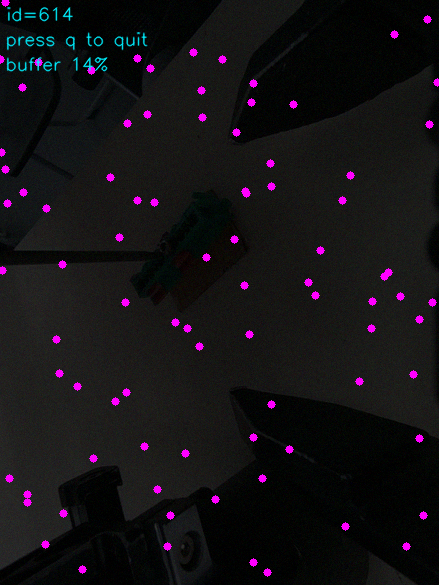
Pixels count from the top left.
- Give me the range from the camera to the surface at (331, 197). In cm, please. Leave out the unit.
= 10
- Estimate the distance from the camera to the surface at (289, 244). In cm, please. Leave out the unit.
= 11
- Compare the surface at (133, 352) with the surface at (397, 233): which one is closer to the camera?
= surface at (397, 233)
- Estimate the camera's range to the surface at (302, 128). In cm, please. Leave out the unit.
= 10
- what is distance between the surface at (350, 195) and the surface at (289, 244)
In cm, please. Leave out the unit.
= 2
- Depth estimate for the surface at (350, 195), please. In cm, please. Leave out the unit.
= 9
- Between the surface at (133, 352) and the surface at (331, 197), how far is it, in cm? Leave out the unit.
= 11
